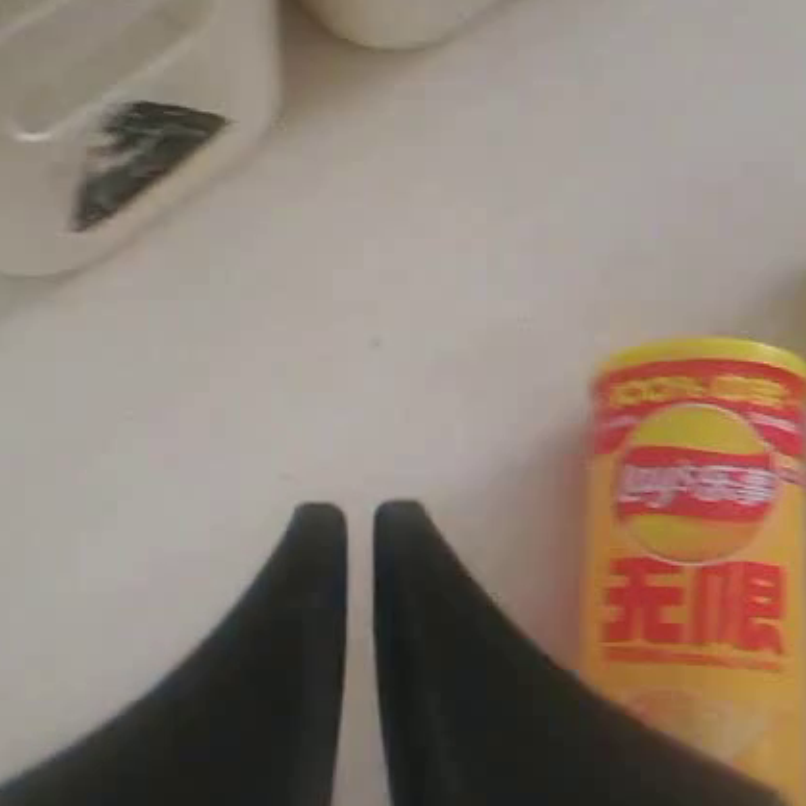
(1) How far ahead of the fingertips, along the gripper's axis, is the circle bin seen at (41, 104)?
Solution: 20.5 centimeters
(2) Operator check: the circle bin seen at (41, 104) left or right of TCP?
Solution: left
